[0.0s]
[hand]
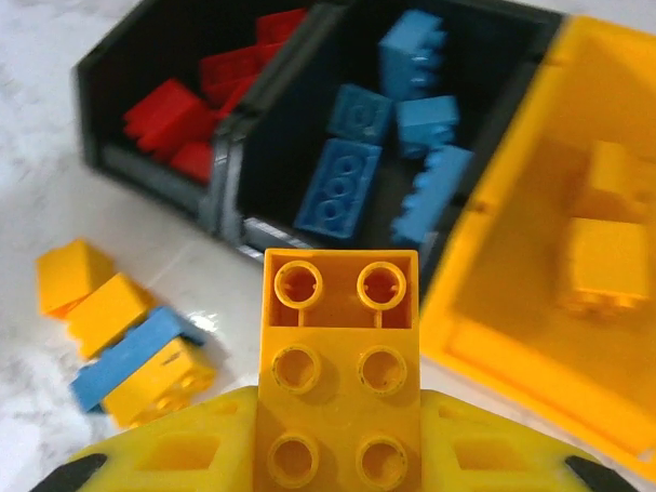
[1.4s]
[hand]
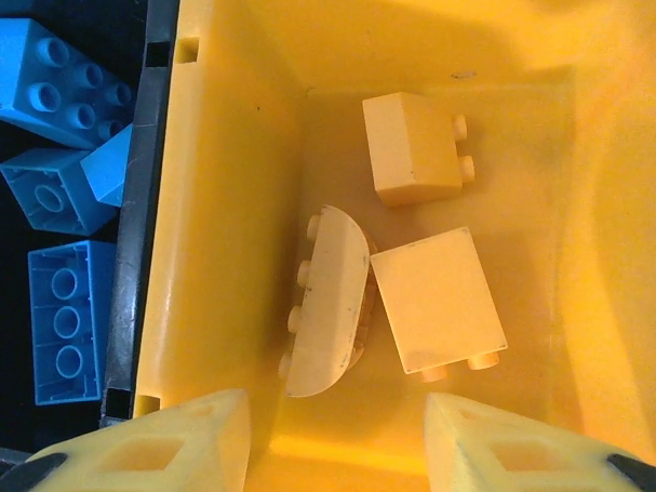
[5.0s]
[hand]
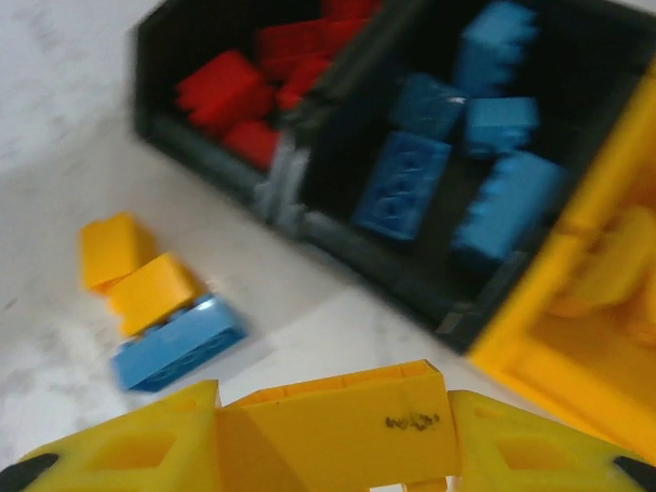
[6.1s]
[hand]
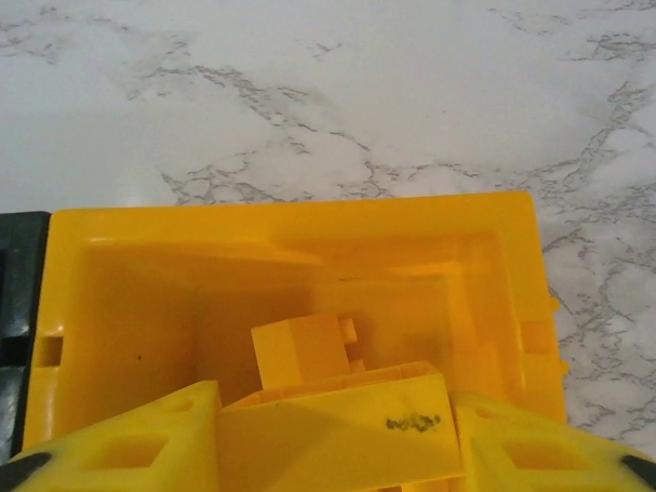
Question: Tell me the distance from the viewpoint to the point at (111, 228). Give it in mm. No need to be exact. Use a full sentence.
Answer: The z-distance from the camera to the point at (111, 228) is 105 millimetres.

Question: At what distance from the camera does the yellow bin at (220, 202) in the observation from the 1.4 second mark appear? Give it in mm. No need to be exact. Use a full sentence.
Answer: The distance between the lens and the yellow bin at (220, 202) in the observation from the 1.4 second mark is 116 millimetres.

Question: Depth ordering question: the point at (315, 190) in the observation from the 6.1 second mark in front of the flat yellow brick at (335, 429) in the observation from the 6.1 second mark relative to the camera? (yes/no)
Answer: no

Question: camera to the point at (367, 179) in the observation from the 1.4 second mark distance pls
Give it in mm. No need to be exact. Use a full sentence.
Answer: From the lens, the point at (367, 179) in the observation from the 1.4 second mark is about 169 millimetres away.

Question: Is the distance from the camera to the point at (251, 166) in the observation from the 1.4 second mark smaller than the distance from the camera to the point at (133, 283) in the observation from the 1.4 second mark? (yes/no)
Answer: no

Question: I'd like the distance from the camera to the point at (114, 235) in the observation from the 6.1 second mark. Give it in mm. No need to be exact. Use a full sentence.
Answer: The point at (114, 235) in the observation from the 6.1 second mark sits 105 millimetres from the camera.

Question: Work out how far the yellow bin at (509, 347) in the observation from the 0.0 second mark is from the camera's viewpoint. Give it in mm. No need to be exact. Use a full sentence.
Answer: The distance between the camera and the yellow bin at (509, 347) in the observation from the 0.0 second mark comes out to 183 millimetres.

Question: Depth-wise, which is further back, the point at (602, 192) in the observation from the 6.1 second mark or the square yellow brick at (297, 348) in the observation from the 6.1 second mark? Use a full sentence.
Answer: Of the point at (602, 192) in the observation from the 6.1 second mark and the square yellow brick at (297, 348) in the observation from the 6.1 second mark, the one sitting further away is the point at (602, 192) in the observation from the 6.1 second mark.

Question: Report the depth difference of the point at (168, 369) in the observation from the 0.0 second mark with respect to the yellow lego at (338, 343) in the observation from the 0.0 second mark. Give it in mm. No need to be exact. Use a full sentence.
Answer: Along the optical axis, the point at (168, 369) in the observation from the 0.0 second mark is offset behind the yellow lego at (338, 343) in the observation from the 0.0 second mark by 135 millimetres.

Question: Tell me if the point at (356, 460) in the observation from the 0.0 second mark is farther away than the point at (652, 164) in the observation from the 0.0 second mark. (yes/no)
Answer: no

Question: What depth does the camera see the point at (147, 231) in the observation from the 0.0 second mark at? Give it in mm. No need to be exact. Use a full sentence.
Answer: From the look of it, the point at (147, 231) in the observation from the 0.0 second mark is 294 millimetres from the camera.

